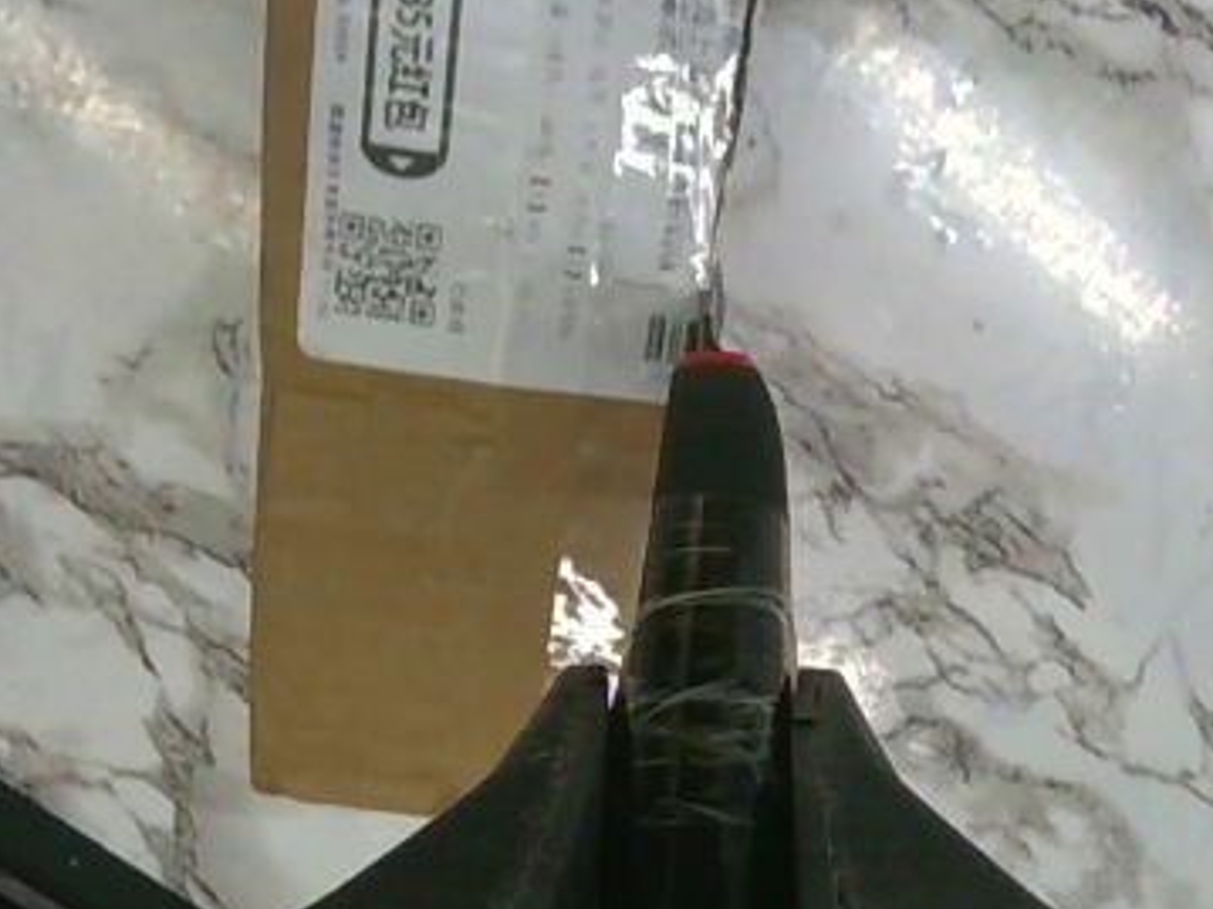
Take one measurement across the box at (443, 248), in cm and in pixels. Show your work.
True span ≈ 6.9 cm
Edges: (265, 240), (707, 262)
Span in pixels = √((707 - 265)² + (262 - 240)²) = 443 px
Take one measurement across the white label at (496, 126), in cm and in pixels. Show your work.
True span ≈ 6.3 cm
Edges: (312, 105), (725, 153)
Span in pixels = √((725 - 312)² + (153 - 105)²) = 416 px
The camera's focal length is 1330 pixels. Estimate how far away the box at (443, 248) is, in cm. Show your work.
Depth = focal length × true span / span in pixels = 1330 × 6.9 / 443 = 20.7 cm
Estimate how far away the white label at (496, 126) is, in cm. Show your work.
Depth = focal length × true span / span in pixels = 1330 × 6.3 / 416 = 20.1 cm
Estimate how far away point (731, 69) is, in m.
0.206
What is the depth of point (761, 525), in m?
0.158
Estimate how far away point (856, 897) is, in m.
0.083
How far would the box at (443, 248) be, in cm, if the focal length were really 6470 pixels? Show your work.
Depth = focal length × true span / span in pixels = 6470 × 6.9 / 443 = 100.8 cm
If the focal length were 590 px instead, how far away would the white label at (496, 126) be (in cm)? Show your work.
Depth = focal length × true span / span in pixels = 590 × 6.3 / 416 = 8.9 cm
